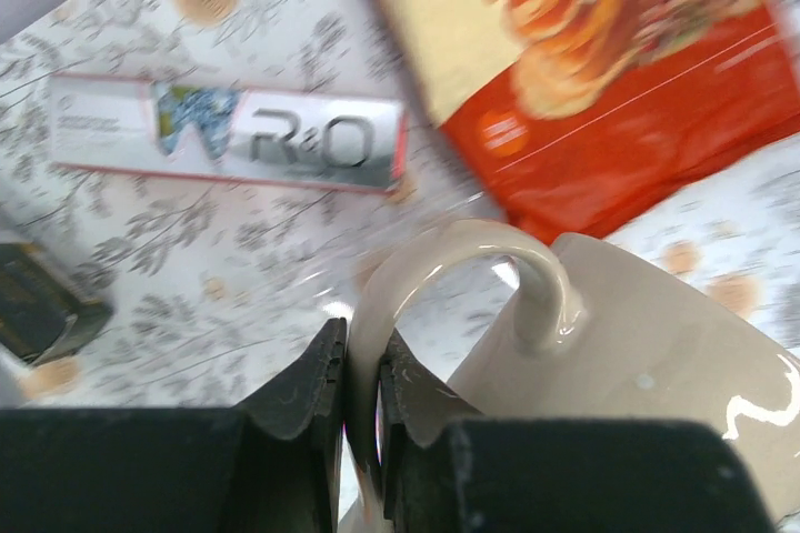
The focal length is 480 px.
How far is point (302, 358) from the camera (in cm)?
11.0
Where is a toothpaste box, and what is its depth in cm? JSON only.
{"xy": [141, 127], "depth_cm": 24.4}
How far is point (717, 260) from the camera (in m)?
0.281
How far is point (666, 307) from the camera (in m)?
0.131
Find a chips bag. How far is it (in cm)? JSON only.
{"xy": [599, 99], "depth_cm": 25.5}
